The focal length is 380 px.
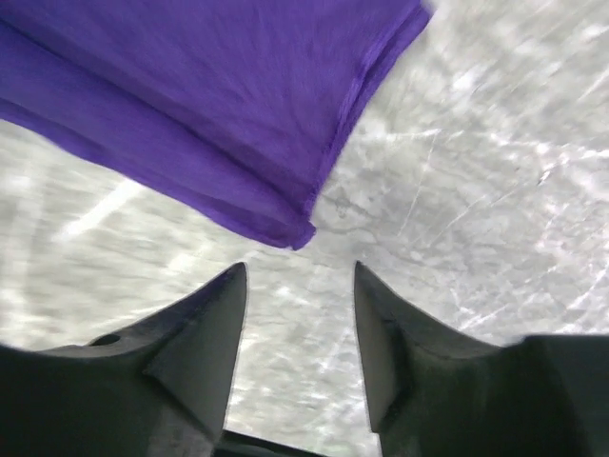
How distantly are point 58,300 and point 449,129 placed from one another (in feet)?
0.832

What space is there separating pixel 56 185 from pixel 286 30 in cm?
14.4

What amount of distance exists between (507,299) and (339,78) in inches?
8.09

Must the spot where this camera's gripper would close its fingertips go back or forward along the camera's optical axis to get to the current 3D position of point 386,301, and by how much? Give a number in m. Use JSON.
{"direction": "back", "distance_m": 0.046}

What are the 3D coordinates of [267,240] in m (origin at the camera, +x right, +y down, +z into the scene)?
(-0.026, 0.008, 0.224)

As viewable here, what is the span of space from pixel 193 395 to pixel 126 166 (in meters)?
0.148

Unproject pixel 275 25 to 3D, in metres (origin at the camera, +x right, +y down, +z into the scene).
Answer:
(-0.018, -0.096, 0.178)

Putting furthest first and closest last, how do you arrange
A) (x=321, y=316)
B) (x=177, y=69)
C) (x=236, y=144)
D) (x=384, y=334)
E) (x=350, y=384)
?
(x=350, y=384) > (x=321, y=316) > (x=236, y=144) > (x=177, y=69) > (x=384, y=334)

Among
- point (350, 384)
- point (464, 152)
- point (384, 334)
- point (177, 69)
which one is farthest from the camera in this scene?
point (350, 384)

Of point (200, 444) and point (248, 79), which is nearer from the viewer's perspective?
point (200, 444)

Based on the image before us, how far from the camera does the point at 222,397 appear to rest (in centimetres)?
10.9

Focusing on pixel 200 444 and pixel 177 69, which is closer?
pixel 200 444

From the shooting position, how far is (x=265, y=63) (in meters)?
0.185

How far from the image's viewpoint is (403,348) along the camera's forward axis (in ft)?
0.230

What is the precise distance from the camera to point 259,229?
22.1 cm

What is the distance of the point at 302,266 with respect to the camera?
23.9 cm

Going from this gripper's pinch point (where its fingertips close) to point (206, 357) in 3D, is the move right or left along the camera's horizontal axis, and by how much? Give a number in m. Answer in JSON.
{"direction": "left", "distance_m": 0.021}

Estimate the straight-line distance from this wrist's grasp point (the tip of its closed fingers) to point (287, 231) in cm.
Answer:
7.5

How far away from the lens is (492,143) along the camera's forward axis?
22.4 cm

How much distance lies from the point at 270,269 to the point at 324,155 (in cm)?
7.9

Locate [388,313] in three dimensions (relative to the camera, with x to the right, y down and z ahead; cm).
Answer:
(1.9, 2.2, 9.4)

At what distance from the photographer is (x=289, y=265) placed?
237 millimetres

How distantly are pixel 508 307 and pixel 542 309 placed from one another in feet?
0.105

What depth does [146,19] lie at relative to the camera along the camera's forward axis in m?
0.168

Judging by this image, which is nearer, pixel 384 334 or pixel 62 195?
pixel 384 334

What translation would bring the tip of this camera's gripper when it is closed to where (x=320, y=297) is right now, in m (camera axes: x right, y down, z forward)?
(0.011, 0.029, 0.102)

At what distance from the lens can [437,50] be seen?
7.78 inches
